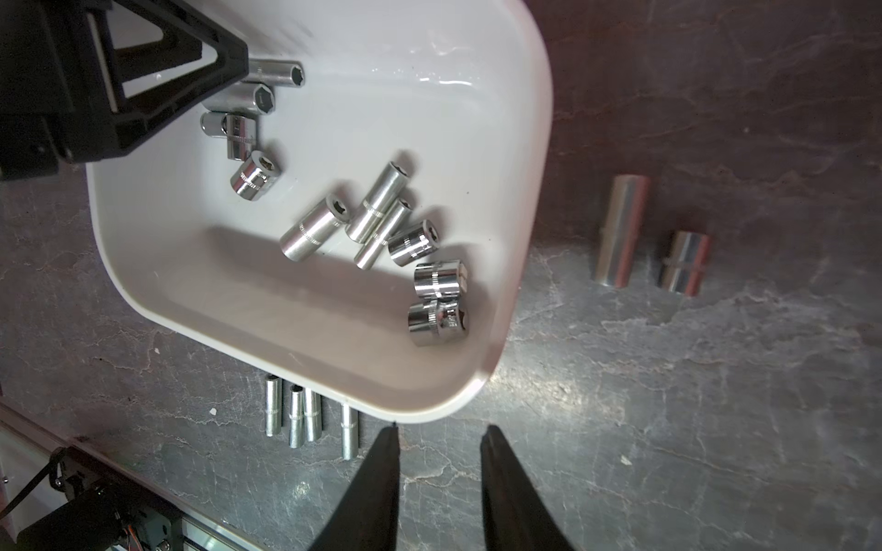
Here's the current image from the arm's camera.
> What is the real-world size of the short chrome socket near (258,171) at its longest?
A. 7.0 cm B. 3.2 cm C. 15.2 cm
B
